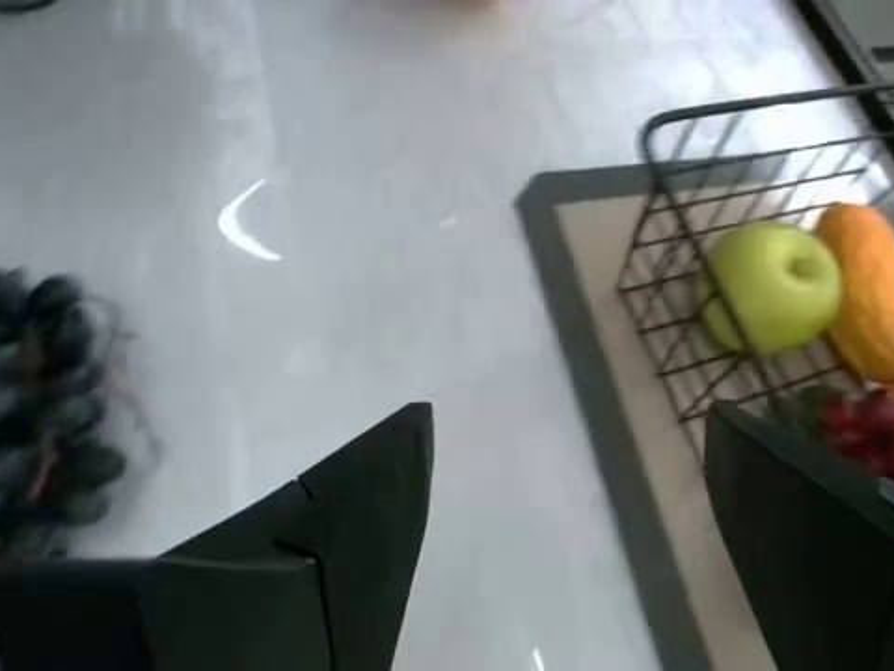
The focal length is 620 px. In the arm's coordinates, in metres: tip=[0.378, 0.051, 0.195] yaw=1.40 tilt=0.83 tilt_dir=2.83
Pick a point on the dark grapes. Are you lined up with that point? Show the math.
Dark grapes: at (27, 373)
Where the gripper would land, going straight down: (486, 560)
Gap right in the picture ≈ -0.193 m
Gap up in the picture ≈ 0.061 m
Picture right, in the arm's axes = (cos(yaw), sin(yaw)) = (cos(1.40), sin(1.40)) = (0.170, 0.985)
Picture up, in the arm's axes = (-sin(yaw), cos(yaw)) = (-0.985, 0.170)
Move = gap right × picture right + gap up × picture up = -0.193 × (0.170, 0.985) + 0.061 × (-0.985, 0.170) = (-0.093, -0.180) m
Target = tip + move = (0.378, 0.051) + (-0.093, -0.180) = (0.285, -0.129) m
Length of the move = √((-0.093)² + (-0.180)²) = 0.203 m
Lined up (within 0.02 m)? 0.203 ≥ 0.02, so no
